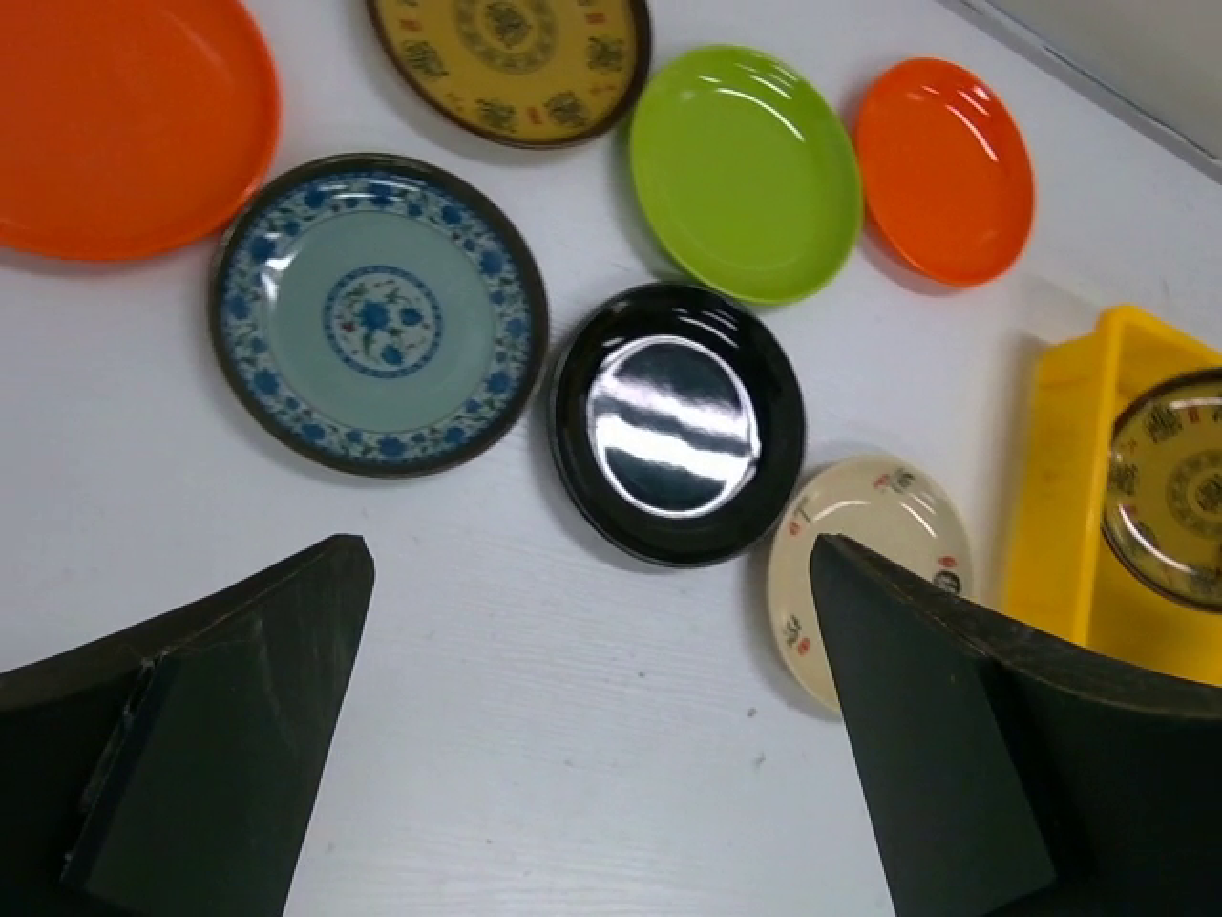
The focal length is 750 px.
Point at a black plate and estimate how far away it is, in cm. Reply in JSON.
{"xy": [678, 426], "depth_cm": 40.4}
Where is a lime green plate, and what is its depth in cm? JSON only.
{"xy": [745, 172], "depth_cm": 42.8}
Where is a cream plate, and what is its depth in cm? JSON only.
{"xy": [871, 509], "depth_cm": 44.9}
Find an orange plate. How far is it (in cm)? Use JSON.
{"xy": [115, 115], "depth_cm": 31.2}
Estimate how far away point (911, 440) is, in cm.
46.6
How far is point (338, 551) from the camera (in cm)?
13.7
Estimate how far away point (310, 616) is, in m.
0.123
